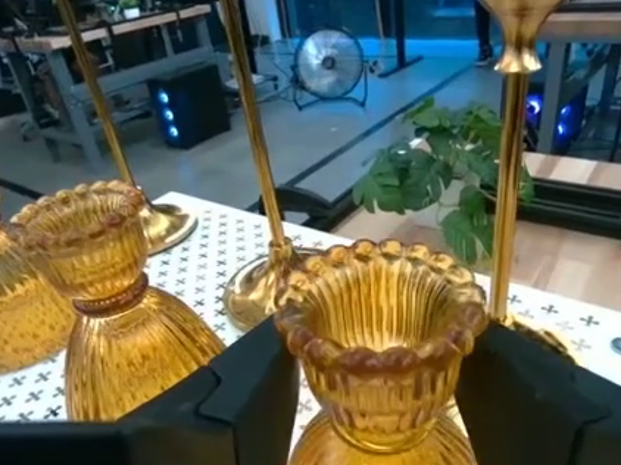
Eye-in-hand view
The lateral correction needed for the ribbed amber-gold holder at (8, 317) is to the left.
Along the tool axis, the ribbed amber-gold holder at (8, 317) sits beyond the tool tip by 99 mm.
